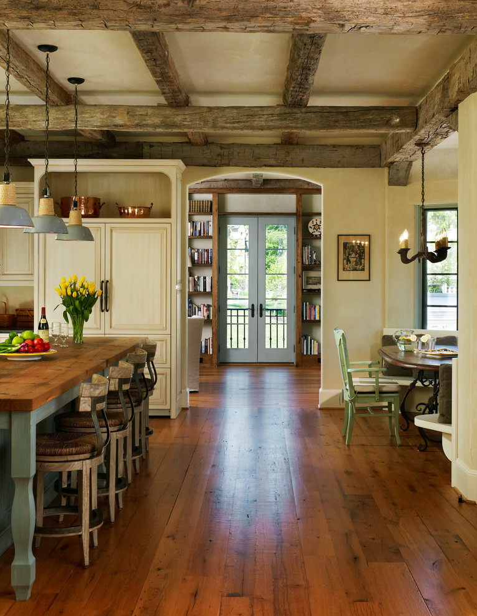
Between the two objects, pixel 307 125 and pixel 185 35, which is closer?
pixel 185 35

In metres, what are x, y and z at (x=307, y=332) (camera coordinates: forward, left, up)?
(10.02, -1.19, -0.42)

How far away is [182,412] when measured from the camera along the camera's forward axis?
21.0 feet

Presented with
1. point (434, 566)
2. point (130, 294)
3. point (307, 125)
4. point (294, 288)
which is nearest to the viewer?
point (434, 566)

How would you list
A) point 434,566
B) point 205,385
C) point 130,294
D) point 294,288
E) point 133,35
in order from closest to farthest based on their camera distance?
point 434,566, point 133,35, point 130,294, point 205,385, point 294,288

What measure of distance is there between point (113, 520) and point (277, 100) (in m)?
3.74

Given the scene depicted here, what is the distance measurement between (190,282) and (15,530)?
24.5 feet

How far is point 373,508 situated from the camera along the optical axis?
361cm

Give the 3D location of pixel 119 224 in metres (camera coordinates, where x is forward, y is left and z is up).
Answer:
(6.05, 1.25, 0.87)

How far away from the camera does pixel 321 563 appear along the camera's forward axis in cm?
290

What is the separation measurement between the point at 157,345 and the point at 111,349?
1.86 meters

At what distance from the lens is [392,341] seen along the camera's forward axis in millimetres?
6360

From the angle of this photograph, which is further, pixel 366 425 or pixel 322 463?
pixel 366 425

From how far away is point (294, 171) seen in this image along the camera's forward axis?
6457 mm

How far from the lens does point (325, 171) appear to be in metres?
6.49

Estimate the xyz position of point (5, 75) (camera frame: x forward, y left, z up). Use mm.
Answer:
(4636, 1868, 1866)

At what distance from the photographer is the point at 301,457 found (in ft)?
15.4

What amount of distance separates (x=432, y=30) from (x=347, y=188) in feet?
11.5

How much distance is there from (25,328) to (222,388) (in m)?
2.63

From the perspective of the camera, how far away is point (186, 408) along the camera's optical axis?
21.4 feet

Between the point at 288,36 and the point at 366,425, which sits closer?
the point at 288,36

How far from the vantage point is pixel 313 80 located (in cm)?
433

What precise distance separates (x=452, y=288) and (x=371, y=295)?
3.49ft
